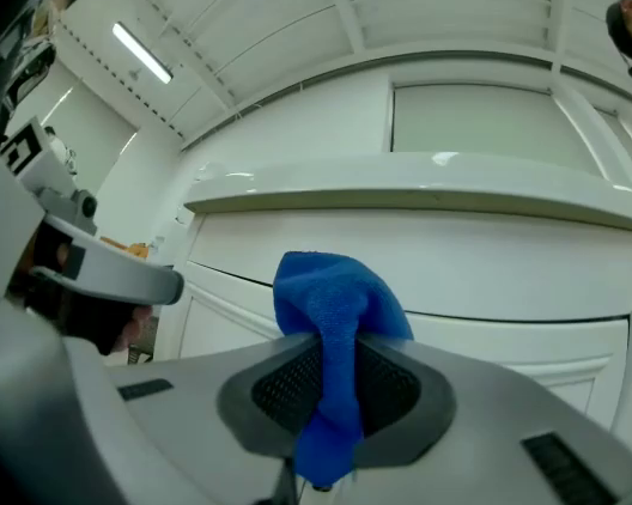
larger camera distance the spot at <263, 126> or the spot at <318, 353> ... the spot at <263, 126>
the spot at <299, 131>–the spot at <238, 211> distance ... 131.6 cm
range to the spot at <297, 229> ... 19.7 cm
